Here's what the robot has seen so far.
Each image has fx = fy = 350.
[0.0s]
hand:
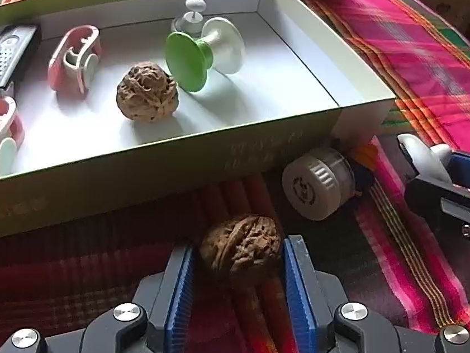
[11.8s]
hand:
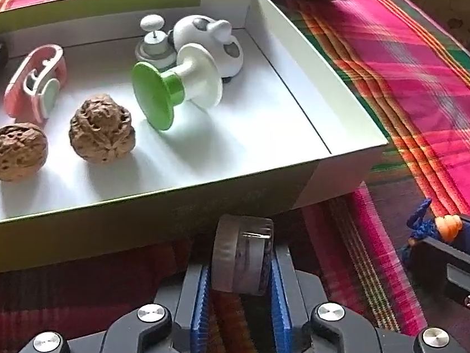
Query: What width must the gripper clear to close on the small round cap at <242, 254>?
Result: 1.9 centimeters.
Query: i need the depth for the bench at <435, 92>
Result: 23.5 centimeters.
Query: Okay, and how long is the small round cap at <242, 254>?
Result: 2.7 centimeters.
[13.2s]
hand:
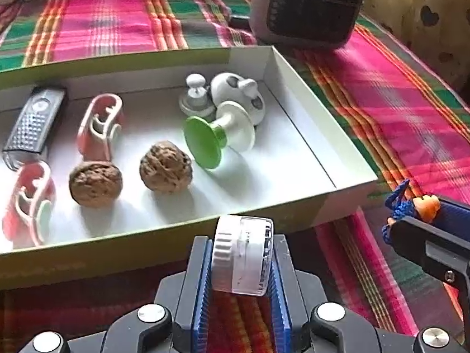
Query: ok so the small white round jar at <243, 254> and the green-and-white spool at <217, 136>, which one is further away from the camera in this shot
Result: The green-and-white spool.
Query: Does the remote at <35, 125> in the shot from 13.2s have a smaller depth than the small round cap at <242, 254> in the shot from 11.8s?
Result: No.
